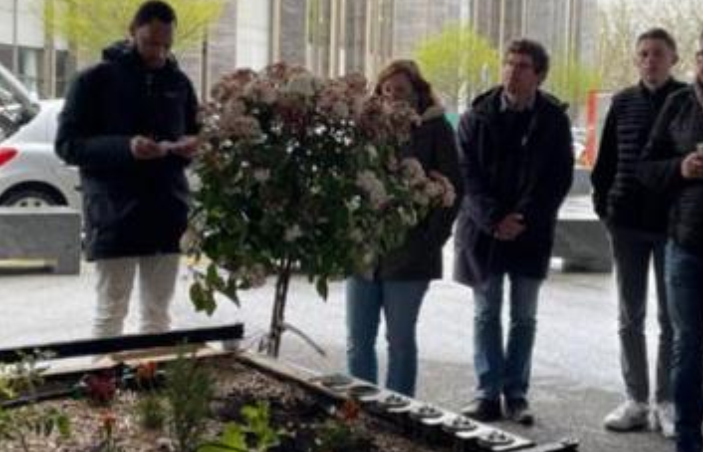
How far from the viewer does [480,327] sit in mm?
5335

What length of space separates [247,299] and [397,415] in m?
6.12

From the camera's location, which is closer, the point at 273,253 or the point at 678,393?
the point at 273,253

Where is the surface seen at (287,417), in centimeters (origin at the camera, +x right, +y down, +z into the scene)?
(-14, 41, 255)

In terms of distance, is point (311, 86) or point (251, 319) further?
point (251, 319)

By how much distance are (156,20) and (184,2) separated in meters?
23.5

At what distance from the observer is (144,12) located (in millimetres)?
4374

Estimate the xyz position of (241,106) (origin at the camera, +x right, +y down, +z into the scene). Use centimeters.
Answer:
(-26, -28, 275)

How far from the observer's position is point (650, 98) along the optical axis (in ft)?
17.0

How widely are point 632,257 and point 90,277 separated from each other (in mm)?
5402

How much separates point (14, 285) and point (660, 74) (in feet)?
18.1

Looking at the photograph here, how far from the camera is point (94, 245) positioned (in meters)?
4.40

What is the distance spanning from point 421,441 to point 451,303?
6341 mm

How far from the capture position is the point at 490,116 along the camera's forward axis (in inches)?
208

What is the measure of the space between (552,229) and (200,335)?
2.67 metres

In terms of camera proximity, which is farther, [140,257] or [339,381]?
[140,257]

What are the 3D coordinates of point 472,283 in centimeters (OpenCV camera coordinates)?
(54, 26, 535)

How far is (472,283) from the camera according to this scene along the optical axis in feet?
17.5

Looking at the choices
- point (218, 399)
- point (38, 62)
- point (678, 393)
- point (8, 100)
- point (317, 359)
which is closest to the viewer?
point (218, 399)

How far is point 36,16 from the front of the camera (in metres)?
29.4

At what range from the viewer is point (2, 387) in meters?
2.52

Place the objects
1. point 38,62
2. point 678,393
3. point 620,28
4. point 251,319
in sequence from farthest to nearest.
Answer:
1. point 620,28
2. point 38,62
3. point 251,319
4. point 678,393

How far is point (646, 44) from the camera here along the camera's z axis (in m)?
5.23
